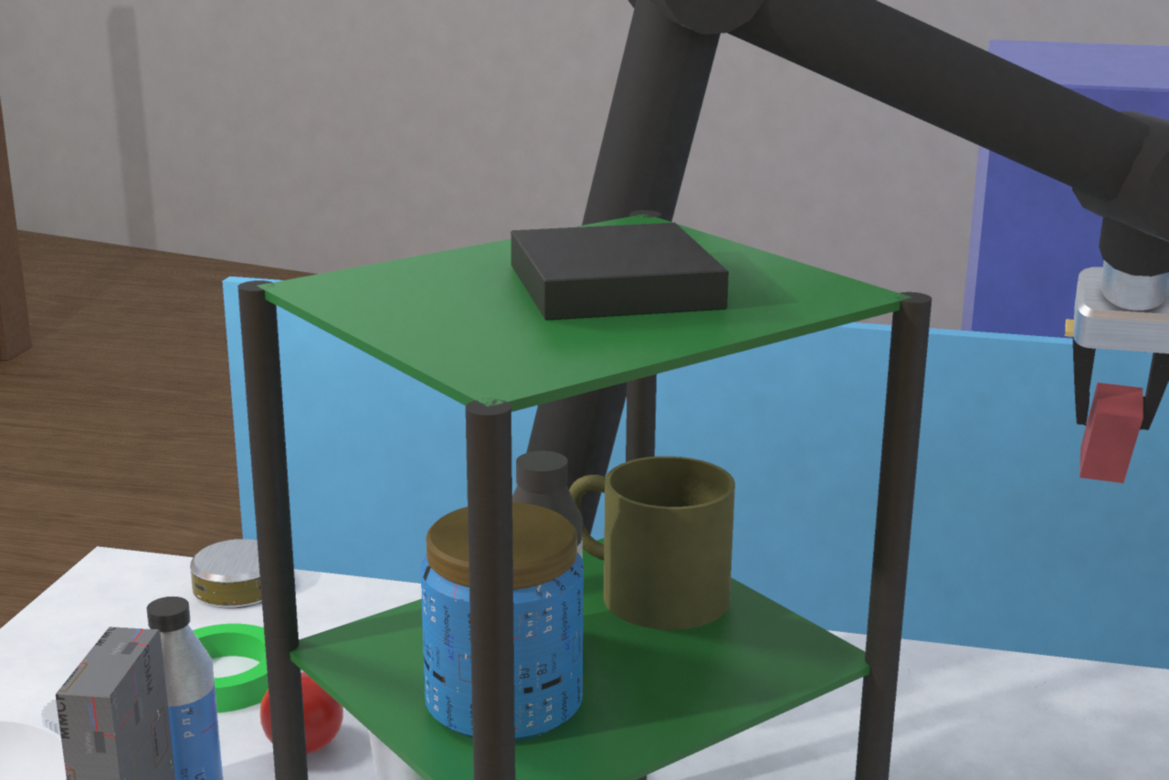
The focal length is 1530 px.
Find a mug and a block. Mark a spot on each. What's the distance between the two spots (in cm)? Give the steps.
Mug: at (664, 544), depth ~ 92.5 cm
Block: at (1111, 432), depth ~ 127.8 cm
Gap across the image ~ 39.6 cm
Depth gap = 127.8 - 92.5 = 35.3 cm
Straight-line distance = sqrt(gap across the image**2 + depth gap**2) = sqrt(39.6**2 + 35.3**2) = 53.0 cm
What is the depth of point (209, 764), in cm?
113.5
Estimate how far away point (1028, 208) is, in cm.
223.7
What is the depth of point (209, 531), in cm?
320.4
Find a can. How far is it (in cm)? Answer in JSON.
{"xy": [227, 574], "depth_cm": 143.1}
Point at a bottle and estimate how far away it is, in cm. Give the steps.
Location: (187, 691)
Edge pixels: (166, 692), (214, 684)
Apparent size = sqrt((214 - 166)**2 + (692 - 684)**2) = 49 px
Real size ~ 3.5 cm
Depth = focal length * real size / apparent size = 1530 * 3.5 / 49 = 109.3 cm
